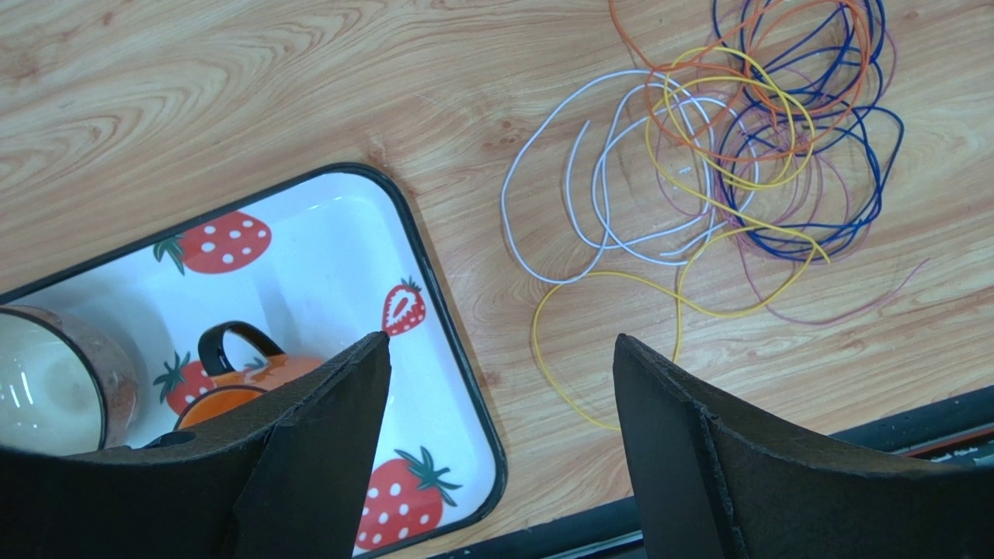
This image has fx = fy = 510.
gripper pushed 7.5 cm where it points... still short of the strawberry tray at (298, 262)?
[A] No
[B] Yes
[B]
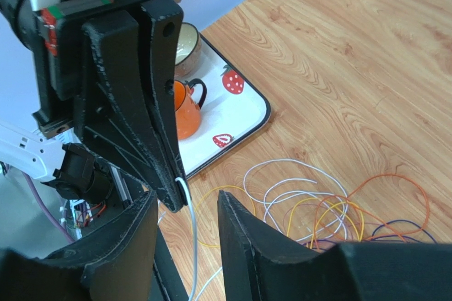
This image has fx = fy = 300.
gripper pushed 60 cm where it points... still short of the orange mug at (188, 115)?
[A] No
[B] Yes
[A]
